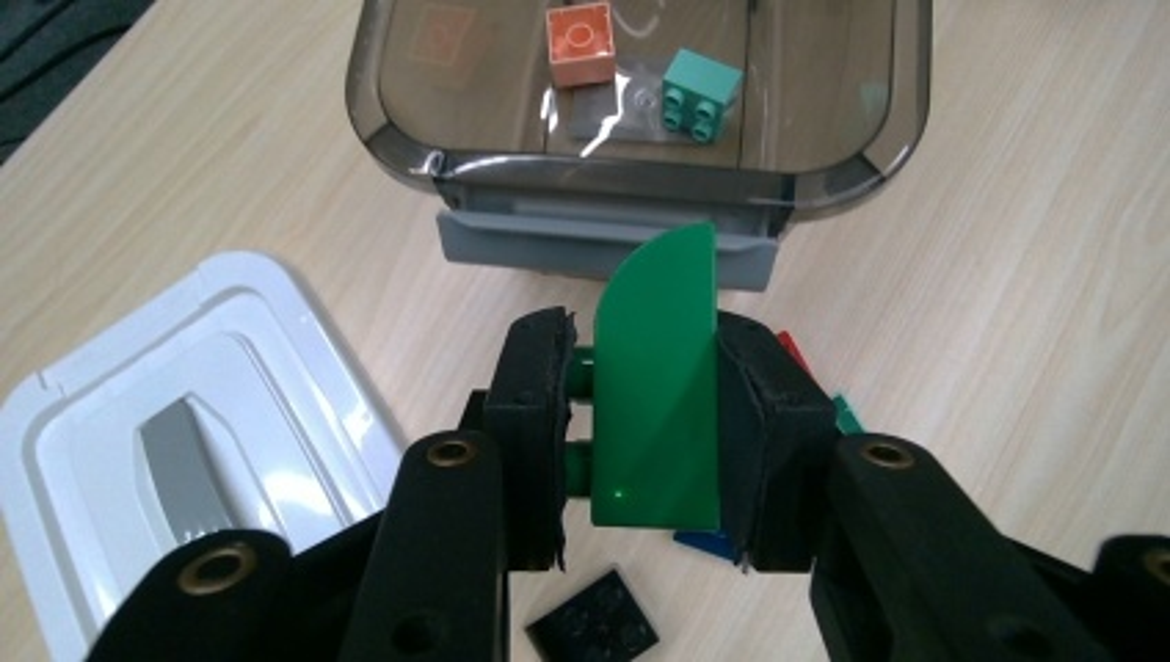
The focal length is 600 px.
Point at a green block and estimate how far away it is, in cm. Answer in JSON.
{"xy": [658, 384], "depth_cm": 9.4}
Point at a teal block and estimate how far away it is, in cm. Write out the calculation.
Position in the image: (699, 89)
Endpoints: (679, 134), (711, 58)
Size in the image = sqrt((711 - 679)**2 + (134 - 58)**2) = 82 px
True size ~ 3.9 cm
Depth = focal length * true size / size in the image = 600 * 3.9 / 82 = 28.5 cm
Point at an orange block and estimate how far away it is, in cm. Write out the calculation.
Position in the image: (580, 42)
Endpoints: (551, 48), (611, 43)
Size in the image = sqrt((611 - 551)**2 + (48 - 43)**2) = 60 px
True size ~ 3.1 cm
Depth = focal length * true size / size in the image = 600 * 3.1 / 60 = 31.0 cm
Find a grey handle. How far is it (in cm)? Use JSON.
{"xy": [608, 249], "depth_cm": 16.2}
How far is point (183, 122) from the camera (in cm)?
33.9
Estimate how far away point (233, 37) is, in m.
0.352
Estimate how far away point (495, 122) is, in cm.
30.2
